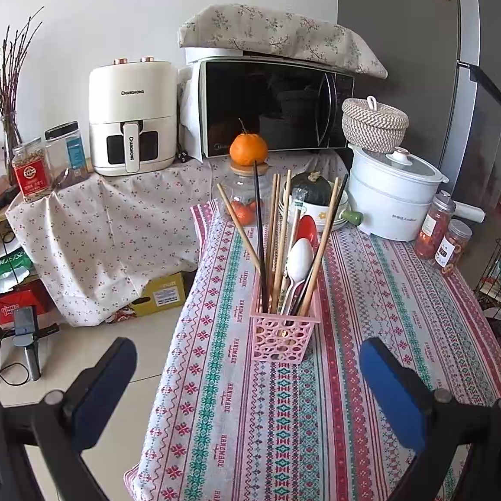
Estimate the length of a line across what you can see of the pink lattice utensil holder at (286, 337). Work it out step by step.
Actual span ~ 7.3 cm
Edge pixels: (250, 317), (315, 325)
Apparent span = sqrt((315 - 250)**2 + (325 - 317)**2) = 65 px
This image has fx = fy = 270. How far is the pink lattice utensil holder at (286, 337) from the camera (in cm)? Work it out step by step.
Distance from the camera = focal length * actual span / apparent span = 270 * 7.3 / 65 = 30.3 cm
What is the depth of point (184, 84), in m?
0.566
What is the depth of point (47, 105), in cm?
53.4
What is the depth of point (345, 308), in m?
0.413
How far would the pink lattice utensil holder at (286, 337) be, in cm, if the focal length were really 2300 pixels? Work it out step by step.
Distance from the camera = focal length * actual span / apparent span = 2300 * 7.3 / 65 = 258.3 cm
